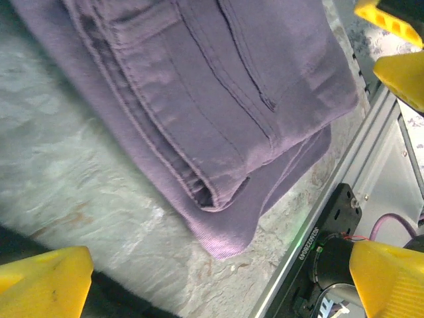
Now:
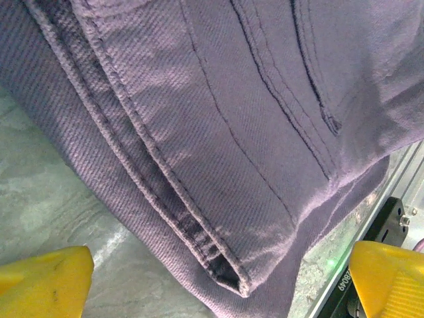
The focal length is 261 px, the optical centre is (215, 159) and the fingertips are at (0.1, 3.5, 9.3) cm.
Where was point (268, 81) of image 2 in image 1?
[220, 78]
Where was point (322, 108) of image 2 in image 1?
[261, 94]
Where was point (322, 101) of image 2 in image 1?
[260, 89]
